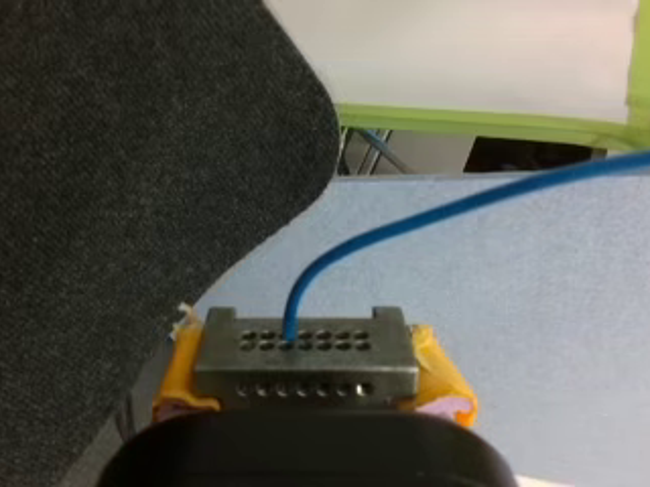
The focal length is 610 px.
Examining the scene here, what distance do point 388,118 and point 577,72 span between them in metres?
0.140

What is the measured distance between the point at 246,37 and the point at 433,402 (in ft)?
1.182

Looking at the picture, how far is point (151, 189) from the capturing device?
1.390 feet

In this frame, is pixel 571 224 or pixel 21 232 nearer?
pixel 21 232

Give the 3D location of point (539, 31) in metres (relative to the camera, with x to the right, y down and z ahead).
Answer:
(0.117, -0.116, 0.345)

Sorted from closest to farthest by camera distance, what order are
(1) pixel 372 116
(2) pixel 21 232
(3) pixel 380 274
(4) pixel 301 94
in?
(2) pixel 21 232 < (4) pixel 301 94 < (1) pixel 372 116 < (3) pixel 380 274

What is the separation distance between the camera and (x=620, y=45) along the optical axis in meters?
0.334

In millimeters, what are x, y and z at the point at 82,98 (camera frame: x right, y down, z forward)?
(-149, -89, 373)

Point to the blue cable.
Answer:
[388, 230]

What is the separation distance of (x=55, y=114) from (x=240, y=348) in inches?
11.87

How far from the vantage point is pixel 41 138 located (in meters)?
0.356

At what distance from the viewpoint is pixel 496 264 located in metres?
0.476

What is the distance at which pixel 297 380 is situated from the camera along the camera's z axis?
4.31 inches

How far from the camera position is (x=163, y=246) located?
44.1 centimetres

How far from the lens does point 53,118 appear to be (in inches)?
14.19

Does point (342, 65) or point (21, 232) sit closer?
point (21, 232)

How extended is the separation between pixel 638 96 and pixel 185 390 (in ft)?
1.107

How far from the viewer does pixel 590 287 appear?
1.542 ft
